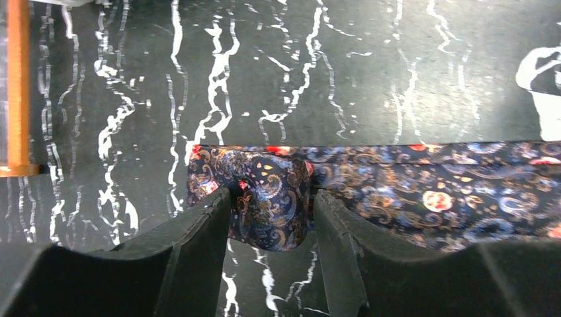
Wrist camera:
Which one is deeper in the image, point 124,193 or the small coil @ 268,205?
point 124,193
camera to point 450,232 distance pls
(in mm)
around 147mm
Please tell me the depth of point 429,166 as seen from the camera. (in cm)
around 15.2cm
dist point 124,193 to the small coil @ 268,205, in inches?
around 7.4in
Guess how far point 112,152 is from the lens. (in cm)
around 26.6cm
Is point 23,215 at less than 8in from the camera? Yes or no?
no
